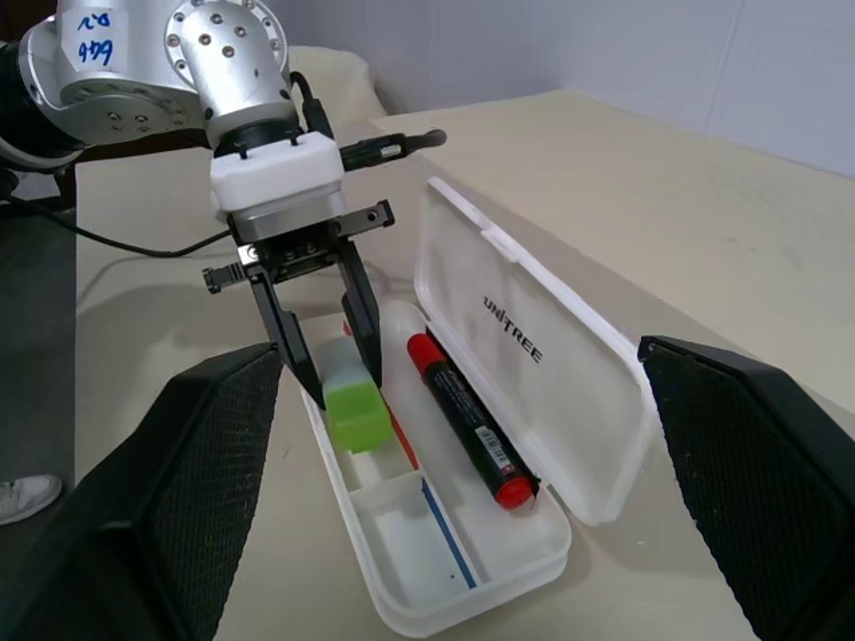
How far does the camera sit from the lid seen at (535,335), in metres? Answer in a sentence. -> The distance between the lens and the lid seen at (535,335) is 0.245 m.
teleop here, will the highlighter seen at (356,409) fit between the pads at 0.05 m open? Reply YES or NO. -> YES
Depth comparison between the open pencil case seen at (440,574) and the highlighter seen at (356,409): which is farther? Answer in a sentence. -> Comparing the highlighter seen at (356,409) and the open pencil case seen at (440,574), the more distant object is the highlighter.
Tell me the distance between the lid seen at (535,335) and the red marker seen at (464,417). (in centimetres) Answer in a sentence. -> The lid seen at (535,335) and the red marker seen at (464,417) sit about 5.4 cm from each other.
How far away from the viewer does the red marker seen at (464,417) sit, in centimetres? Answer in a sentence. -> Looking through the camera, the red marker seen at (464,417) is about 26.1 cm away.
